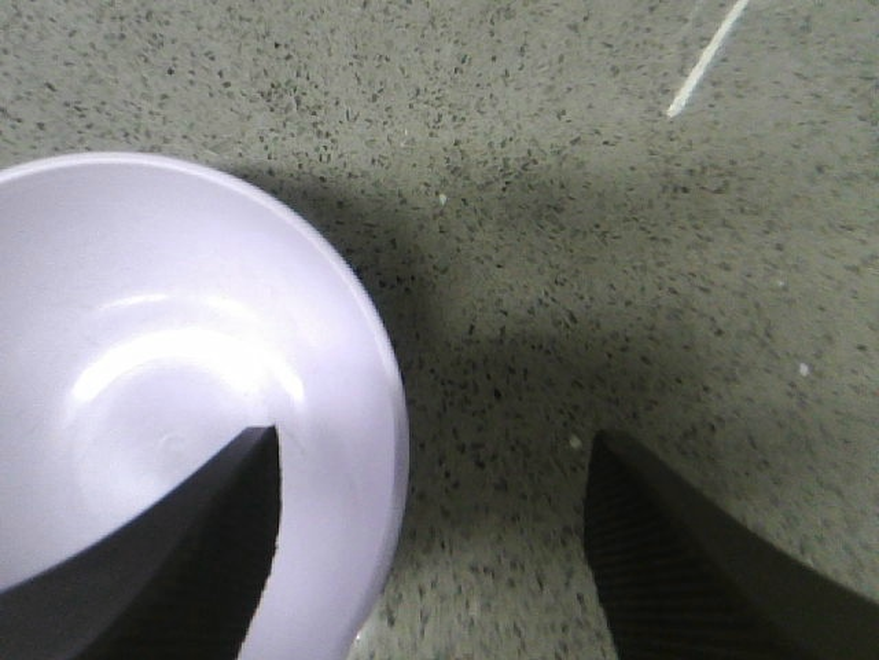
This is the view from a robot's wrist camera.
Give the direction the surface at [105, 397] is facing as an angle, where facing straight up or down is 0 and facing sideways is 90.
15°
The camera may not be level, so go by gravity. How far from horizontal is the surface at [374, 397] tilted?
66°
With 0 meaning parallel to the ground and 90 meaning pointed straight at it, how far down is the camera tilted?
80°
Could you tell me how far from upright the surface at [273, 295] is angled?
29°
